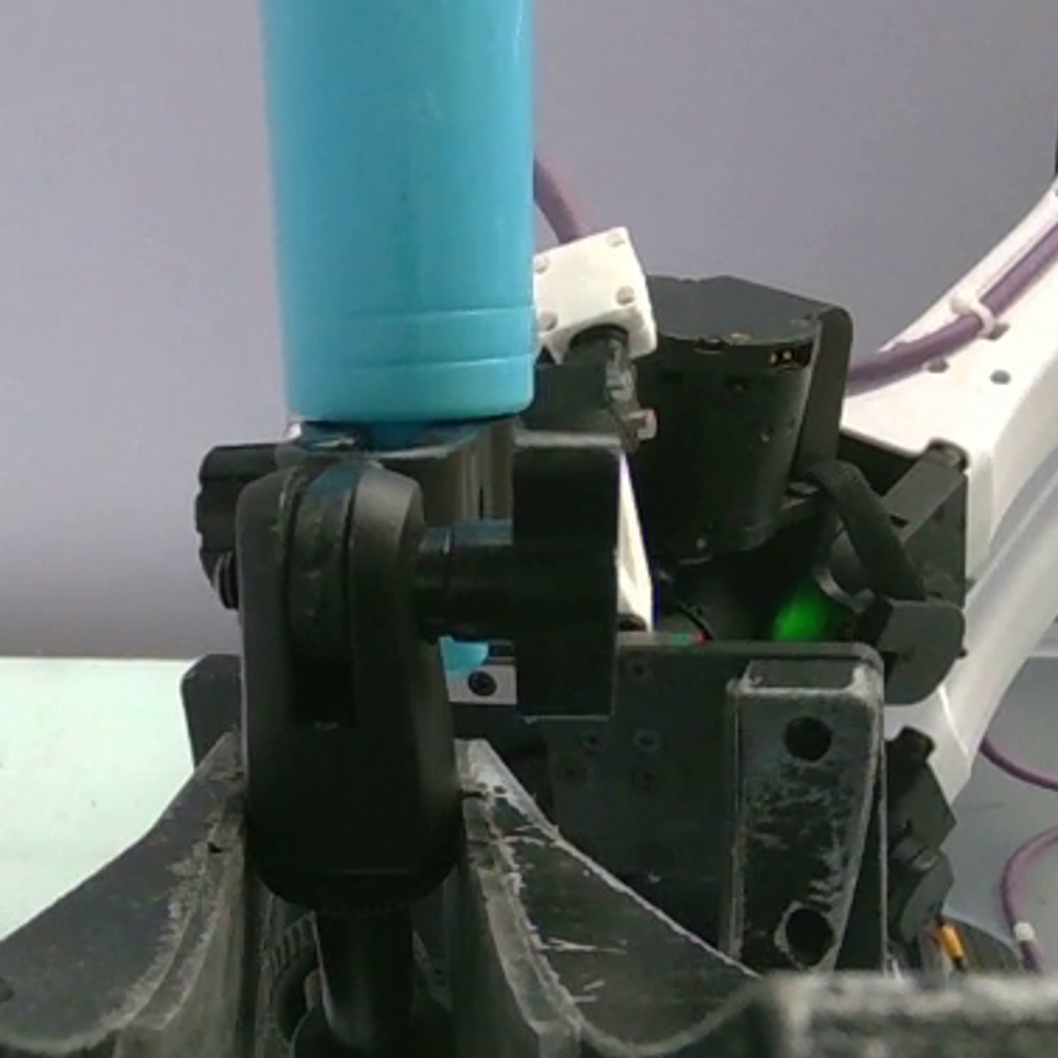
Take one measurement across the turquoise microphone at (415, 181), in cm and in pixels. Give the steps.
Physical size ≈ 2.8 cm
Edge pixels: (273, 181), (529, 181)
Size in pixels = 529 − 273 = 256 px
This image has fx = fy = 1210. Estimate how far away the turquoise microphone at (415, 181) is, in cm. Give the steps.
Distance from the camera = focal length × physical size ÷ size in pixels = 1210 × 2.8 ÷ 256 = 13.2 cm
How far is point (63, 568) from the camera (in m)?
0.82
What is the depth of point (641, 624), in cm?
23.8
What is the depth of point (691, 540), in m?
0.28
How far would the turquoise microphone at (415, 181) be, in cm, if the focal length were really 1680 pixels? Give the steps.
Distance from the camera = focal length × physical size ÷ size in pixels = 1680 × 2.8 ÷ 256 = 18.4 cm
